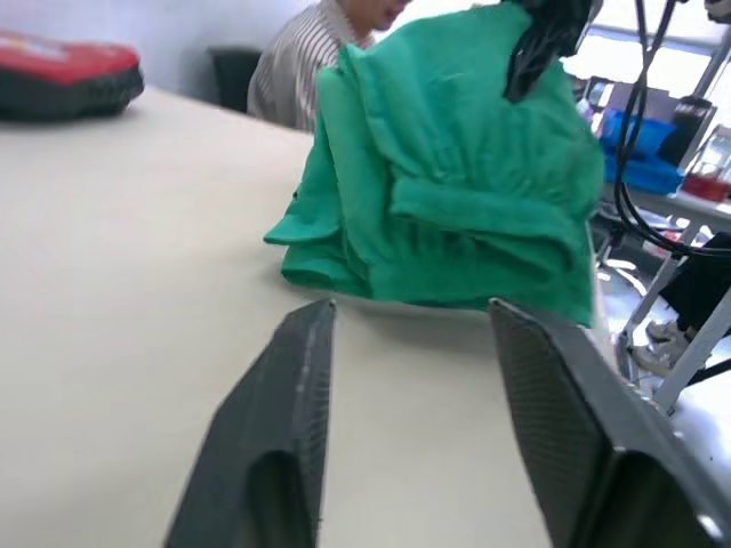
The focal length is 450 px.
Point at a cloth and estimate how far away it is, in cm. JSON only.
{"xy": [448, 194], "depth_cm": 26.9}
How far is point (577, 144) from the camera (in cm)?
28.7
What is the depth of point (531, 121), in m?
0.283
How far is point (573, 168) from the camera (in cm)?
28.3
